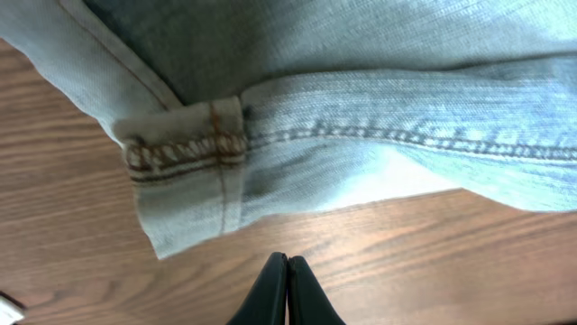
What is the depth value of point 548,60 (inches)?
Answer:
Looks like 4.5 in.
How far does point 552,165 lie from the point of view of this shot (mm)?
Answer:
115 mm or so.
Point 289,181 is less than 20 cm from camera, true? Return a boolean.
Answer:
True
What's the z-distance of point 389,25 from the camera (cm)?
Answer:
10.6 cm or so.
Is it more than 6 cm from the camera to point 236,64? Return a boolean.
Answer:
True
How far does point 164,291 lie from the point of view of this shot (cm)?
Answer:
Depth: 20.4 cm.
